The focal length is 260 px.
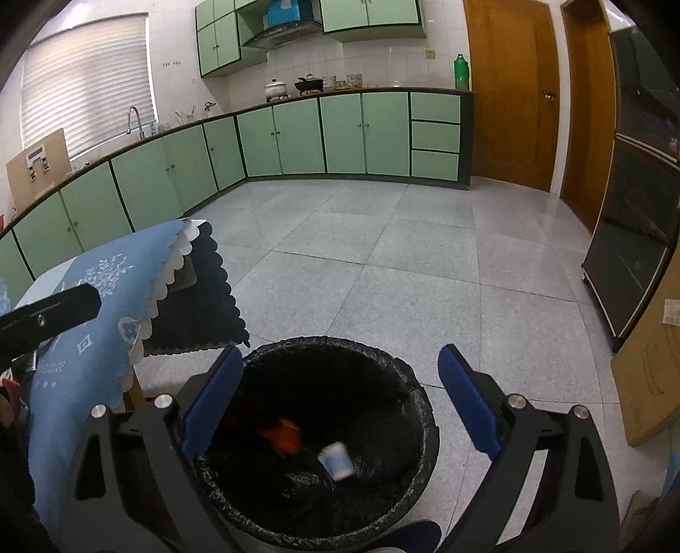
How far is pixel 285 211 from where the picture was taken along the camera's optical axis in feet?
5.415

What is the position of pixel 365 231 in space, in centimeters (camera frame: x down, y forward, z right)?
(-23.9, 132.1, 12.1)

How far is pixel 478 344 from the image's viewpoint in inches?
27.78

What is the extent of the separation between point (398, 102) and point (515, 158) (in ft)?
3.993

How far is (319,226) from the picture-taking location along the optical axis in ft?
4.660

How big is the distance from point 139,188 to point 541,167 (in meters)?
3.335

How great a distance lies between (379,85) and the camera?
187.9 cm

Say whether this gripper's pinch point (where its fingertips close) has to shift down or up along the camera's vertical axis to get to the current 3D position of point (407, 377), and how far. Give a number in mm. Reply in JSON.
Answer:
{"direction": "down", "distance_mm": 102}

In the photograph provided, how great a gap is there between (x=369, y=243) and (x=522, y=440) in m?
1.198

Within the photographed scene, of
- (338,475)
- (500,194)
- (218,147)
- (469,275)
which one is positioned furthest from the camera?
(218,147)

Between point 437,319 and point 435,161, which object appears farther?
point 435,161

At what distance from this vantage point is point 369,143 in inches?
71.11

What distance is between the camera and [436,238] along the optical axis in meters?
1.216

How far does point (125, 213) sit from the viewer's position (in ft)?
4.305

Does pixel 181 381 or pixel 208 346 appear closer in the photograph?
pixel 208 346

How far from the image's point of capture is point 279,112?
1.876 m

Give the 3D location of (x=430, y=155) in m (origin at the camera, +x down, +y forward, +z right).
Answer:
(-0.897, 1.685, 0.650)

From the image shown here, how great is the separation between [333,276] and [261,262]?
382 millimetres

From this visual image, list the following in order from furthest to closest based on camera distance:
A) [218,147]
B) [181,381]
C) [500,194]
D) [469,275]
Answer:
[218,147] → [500,194] → [469,275] → [181,381]

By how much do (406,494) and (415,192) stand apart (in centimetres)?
178.3

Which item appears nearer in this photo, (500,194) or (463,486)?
(463,486)

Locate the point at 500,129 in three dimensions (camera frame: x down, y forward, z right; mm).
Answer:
(-1313, 1701, 1399)

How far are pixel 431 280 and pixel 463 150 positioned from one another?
47.67 inches

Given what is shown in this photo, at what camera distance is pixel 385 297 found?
924mm

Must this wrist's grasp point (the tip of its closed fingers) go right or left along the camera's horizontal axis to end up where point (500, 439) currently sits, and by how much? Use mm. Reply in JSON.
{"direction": "right", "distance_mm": 45}

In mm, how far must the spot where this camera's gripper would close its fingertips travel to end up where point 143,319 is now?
260

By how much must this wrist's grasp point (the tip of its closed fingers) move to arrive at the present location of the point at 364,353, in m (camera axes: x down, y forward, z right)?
(0.079, 0.260, 0.033)
